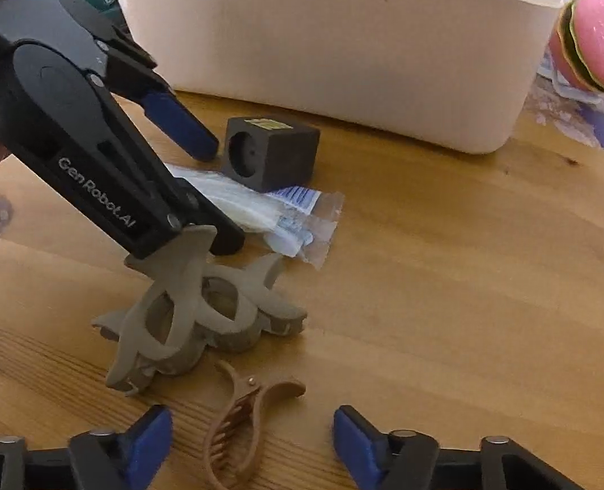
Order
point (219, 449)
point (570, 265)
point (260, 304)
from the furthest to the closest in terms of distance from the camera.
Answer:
point (570, 265) → point (260, 304) → point (219, 449)

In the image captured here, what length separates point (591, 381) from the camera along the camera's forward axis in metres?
0.168

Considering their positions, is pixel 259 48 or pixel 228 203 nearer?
pixel 228 203

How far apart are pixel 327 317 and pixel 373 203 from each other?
77mm

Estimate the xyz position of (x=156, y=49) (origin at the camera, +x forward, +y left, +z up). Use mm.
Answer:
(274, 100, 147)

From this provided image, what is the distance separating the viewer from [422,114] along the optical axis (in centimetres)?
24.2

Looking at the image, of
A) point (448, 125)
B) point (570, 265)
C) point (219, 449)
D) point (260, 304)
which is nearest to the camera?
point (219, 449)

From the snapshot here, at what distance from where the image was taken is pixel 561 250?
8.58 inches

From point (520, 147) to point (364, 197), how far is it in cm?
13.7

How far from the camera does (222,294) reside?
0.591 ft

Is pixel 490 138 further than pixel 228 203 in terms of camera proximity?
Yes

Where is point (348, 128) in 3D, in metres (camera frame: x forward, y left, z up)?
(0.278, -0.032, 0.079)

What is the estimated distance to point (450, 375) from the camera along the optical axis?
6.84 inches

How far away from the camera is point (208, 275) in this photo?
0.575ft

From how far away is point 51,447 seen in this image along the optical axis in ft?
0.495

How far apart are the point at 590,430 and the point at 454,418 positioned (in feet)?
0.247

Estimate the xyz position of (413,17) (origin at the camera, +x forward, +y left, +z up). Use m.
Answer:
(0.191, -0.059, 0.118)

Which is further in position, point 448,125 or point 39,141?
point 448,125

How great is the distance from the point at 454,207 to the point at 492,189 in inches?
1.38

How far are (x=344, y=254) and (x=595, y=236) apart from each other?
169 millimetres

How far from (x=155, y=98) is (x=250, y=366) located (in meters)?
0.145

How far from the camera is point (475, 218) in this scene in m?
0.230

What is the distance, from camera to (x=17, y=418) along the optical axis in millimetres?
158
